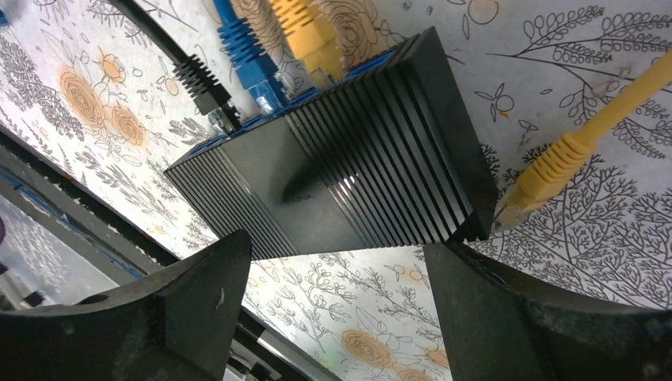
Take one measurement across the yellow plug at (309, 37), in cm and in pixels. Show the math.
True size ~ 1.5 cm
Endpoints: (291, 47), (333, 26)
Size in the image = sqrt((333 - 291)**2 + (47 - 26)**2) = 47 px
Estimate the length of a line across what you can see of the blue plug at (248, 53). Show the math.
True size ~ 1.2 cm
Endpoints: (232, 62), (261, 47)
Size in the image = sqrt((261 - 232)**2 + (62 - 47)**2) = 33 px
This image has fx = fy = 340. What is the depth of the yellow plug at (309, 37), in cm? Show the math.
Distance = focal length * true size / size in the image = 340 * 1.5 / 47 = 10.9 cm
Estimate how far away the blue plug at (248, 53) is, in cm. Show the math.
Distance = focal length * true size / size in the image = 340 * 1.2 / 33 = 12.4 cm
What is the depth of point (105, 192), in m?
0.296
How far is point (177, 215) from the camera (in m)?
0.260
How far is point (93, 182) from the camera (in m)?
0.296
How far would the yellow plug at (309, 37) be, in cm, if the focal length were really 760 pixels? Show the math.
Distance = focal length * true size / size in the image = 760 * 1.5 / 47 = 24.3 cm
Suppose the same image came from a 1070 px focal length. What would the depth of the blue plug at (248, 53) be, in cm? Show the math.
Distance = focal length * true size / size in the image = 1070 * 1.2 / 33 = 38.9 cm
